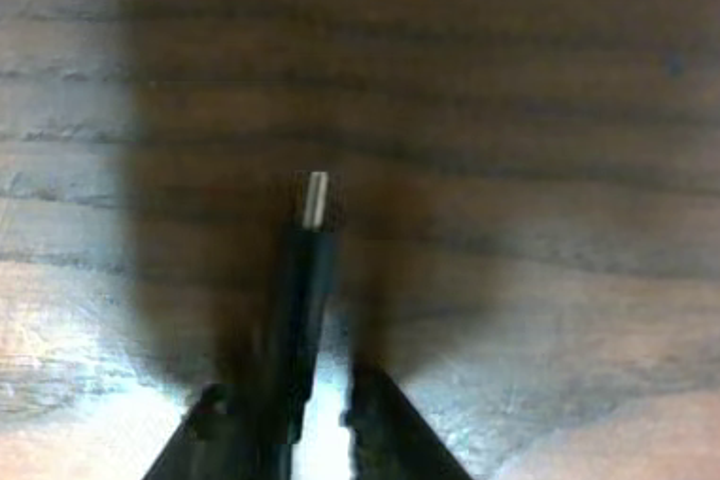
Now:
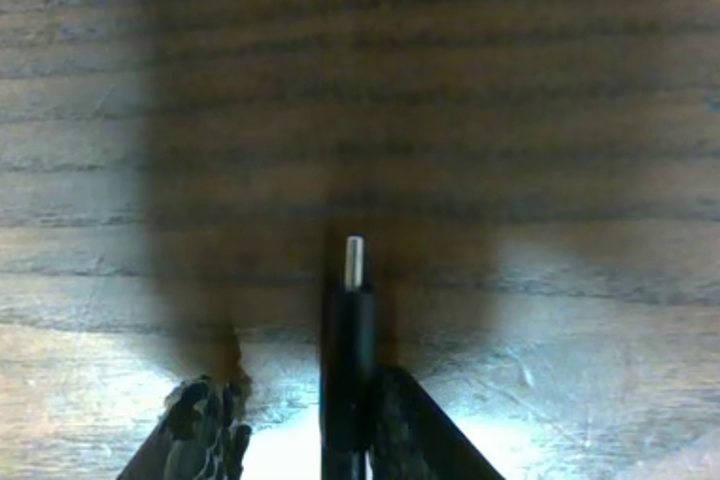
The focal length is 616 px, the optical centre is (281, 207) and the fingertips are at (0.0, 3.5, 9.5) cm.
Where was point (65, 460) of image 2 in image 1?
out of view
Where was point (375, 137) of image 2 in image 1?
[325, 68]
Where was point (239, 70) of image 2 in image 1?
out of view
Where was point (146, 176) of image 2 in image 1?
[73, 90]
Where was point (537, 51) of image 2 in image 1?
out of view
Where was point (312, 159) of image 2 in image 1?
[257, 87]
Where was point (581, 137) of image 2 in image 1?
[536, 89]
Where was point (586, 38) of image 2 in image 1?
out of view
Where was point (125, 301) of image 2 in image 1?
[41, 228]
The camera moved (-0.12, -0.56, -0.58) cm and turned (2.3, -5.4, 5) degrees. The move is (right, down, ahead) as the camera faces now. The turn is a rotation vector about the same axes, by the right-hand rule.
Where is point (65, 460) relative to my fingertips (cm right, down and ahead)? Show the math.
Match in image 1: out of view, so can't triangulate
Depth by eye ≈ 11.0 cm
Right of the camera = (x − centre x) × depth ÷ focal length = (65 − 281) × 11.0 ÷ 616 = -3.9 cm
Down from the camera = (y − centre y) × depth ÷ focal length = (460 − 207) × 11.0 ÷ 616 = 4.5 cm
Offset = (right, down, depth) − fingertips = (-3.9, 4.5, 11.0) − (0.0, 3.5, 9.5) = (-3.9, 1.0, 1.5) cm
Would closing now pinch that exact spot? maybe
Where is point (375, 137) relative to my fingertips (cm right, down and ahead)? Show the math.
Match in image 1: (325, 68)
Lens distortion: small
Corrected for the turn = (325, 68) rotated by (-2.3, 5.4, -5) degrees = (372, 87)
Parallax in y = 87 − 137 = -50 px
Pixels from centre = 87 − 207 = -120 px
Depth = (focal length × move down − pixels from centre × move ahead) ÷ parallax = (616 × (-0.56) − (-120) × (-0.58)) ÷ (-50) = (-344.96 − 69.6) ÷ (-50) = -414.56 ÷ (-50) = 8.3 cm
Right of the camera = (x − centre x) × depth ÷ focal length = (375 − 281) × 8.3 ÷ 616 = 1.3 cm
Down from the camera = (y − centre y) × depth ÷ focal length = (137 − 207) × 8.3 ÷ 616 = -0.9 cm
Offset = (right, down, depth) − fingertips = (1.3, -0.9, 8.3) − (0.0, 3.5, 9.5) = (1.3, -4.4, -1.2) cm
Would closing now pinch that exact spot? no
